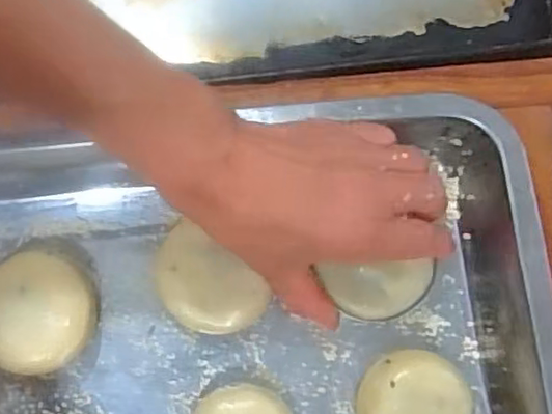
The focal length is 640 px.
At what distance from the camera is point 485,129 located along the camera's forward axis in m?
0.324

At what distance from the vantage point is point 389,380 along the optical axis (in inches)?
12.43

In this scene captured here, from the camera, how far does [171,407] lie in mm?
325

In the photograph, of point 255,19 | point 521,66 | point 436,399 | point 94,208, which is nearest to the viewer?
point 436,399

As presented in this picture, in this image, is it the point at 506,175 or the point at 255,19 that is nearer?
the point at 506,175

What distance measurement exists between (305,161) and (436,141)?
0.102 meters

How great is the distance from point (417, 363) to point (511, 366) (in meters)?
0.056

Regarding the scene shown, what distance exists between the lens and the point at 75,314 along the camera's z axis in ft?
1.033

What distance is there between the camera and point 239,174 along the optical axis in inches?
10.40

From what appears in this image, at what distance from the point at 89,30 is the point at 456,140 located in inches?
7.85

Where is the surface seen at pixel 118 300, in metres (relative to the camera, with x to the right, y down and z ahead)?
(-0.084, 0.050, 0.335)

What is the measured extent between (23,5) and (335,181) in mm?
140

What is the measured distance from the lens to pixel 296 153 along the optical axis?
0.911 ft

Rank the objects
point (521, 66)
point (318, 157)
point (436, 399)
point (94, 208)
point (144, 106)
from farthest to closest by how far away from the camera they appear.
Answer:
point (521, 66)
point (94, 208)
point (436, 399)
point (318, 157)
point (144, 106)

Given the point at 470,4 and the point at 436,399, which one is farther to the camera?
the point at 470,4

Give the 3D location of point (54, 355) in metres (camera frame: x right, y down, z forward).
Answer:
(-0.110, 0.074, 0.309)

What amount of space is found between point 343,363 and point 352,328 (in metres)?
0.019

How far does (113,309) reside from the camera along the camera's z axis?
33.3 centimetres

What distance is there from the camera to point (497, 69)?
0.409 meters

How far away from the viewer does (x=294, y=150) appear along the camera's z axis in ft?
0.912

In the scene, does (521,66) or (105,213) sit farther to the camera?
(521,66)

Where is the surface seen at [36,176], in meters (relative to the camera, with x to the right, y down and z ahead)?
(-0.125, -0.016, 0.329)

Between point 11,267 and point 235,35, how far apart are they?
24.2cm
